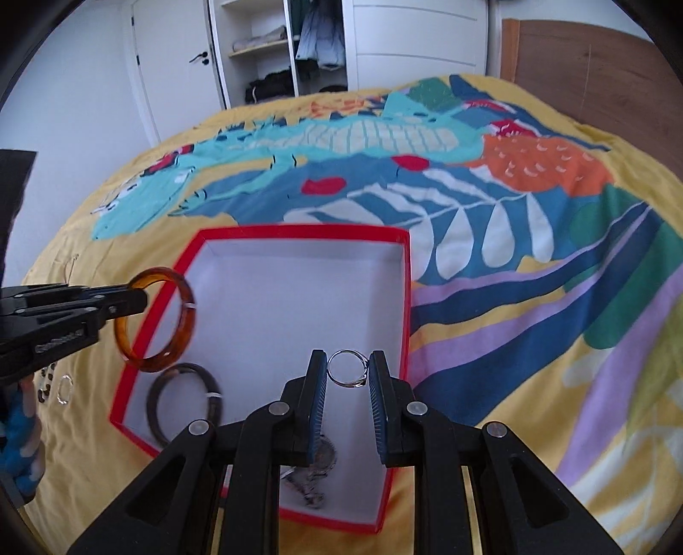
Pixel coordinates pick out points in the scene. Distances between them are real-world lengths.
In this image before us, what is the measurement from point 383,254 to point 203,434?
0.189 meters

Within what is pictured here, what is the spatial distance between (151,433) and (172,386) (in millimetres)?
47

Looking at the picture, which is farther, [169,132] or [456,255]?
[169,132]

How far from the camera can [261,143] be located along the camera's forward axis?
0.492m

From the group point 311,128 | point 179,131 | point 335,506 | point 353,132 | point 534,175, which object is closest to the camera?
point 335,506

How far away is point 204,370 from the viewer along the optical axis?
0.177 metres

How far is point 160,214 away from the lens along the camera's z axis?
352mm

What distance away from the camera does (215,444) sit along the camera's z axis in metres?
0.063

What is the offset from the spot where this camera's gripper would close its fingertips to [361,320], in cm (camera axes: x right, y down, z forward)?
(1.0, -1.4, 7.1)

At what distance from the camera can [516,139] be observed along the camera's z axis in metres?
0.343

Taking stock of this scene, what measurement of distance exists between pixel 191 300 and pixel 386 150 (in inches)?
14.92

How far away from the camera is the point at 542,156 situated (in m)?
0.274

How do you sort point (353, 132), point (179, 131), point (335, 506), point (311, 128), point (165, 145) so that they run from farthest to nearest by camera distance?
point (179, 131)
point (165, 145)
point (311, 128)
point (353, 132)
point (335, 506)

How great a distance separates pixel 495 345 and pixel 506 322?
0.025m

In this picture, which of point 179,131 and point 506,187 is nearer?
point 506,187

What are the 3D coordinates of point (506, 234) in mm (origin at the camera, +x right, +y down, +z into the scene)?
(167, -60, 237)

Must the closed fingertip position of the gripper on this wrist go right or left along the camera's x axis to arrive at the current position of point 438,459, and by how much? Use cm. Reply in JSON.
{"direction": "right", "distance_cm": 2.2}

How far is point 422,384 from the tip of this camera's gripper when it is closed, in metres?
0.057

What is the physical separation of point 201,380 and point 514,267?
0.286 m

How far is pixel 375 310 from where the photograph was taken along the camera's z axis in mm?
202

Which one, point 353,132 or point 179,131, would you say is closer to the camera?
point 353,132

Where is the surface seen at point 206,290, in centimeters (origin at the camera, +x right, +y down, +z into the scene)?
(-13.7, -0.1, 22.9)

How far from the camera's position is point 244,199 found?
328 mm

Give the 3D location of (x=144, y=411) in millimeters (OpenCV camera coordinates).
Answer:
(-169, 100, 154)

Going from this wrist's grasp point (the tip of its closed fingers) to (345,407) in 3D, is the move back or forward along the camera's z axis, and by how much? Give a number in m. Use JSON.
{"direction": "forward", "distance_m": 0.031}

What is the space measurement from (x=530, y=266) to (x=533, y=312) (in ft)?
0.192

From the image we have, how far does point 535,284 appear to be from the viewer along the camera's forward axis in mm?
195
